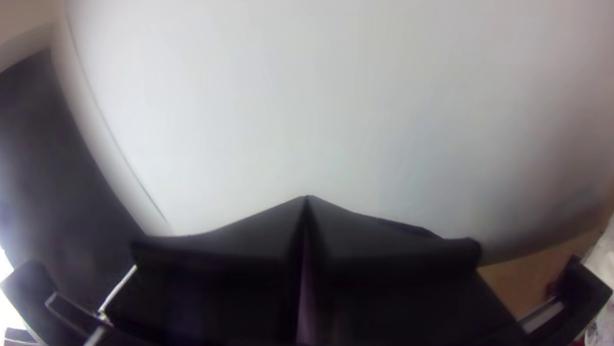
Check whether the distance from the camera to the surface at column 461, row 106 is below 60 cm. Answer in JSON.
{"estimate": true}
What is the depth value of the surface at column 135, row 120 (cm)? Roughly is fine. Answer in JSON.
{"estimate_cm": 70}
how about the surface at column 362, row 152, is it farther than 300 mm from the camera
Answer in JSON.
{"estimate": true}
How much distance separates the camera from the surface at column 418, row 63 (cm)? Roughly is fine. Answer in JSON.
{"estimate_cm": 34}
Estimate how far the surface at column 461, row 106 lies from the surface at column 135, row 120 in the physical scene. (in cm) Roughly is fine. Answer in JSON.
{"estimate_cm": 93}
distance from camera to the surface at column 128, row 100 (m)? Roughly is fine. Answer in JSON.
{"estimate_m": 0.66}
